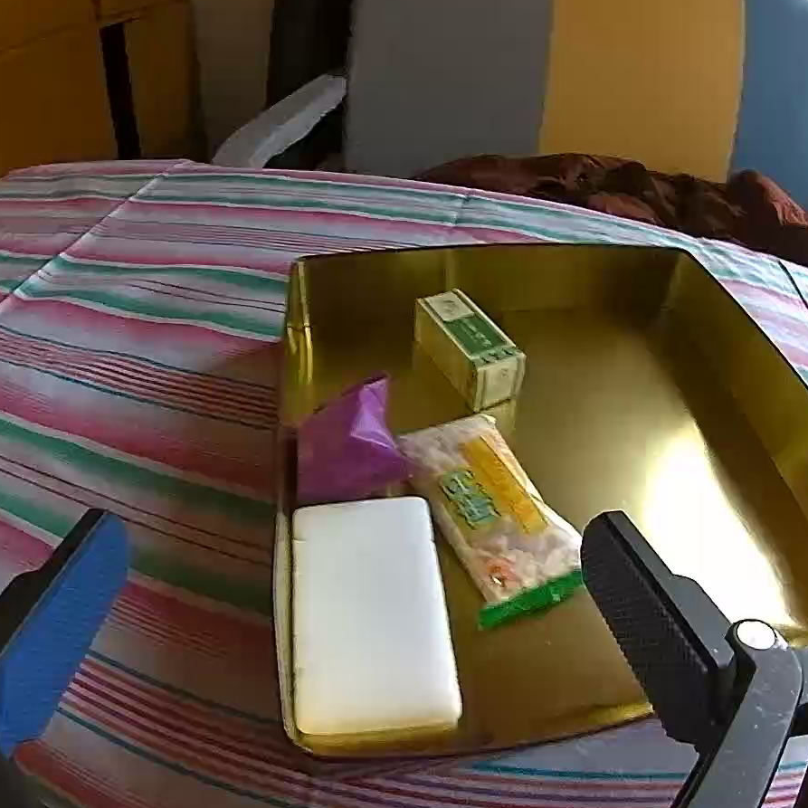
Find a yellow-green snack packet and give the pixel.
(493,516)
How far back from the lens is the desk located at (86,353)?
The desk located at (86,353) sits 0.346 m from the camera.
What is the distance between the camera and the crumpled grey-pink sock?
I can't spot any crumpled grey-pink sock.
Give the pixel coordinates of a small green-and-white box.
(470,348)
Locate a purple pouch and estimate the distance from the camera (m).
(353,443), 0.240 m
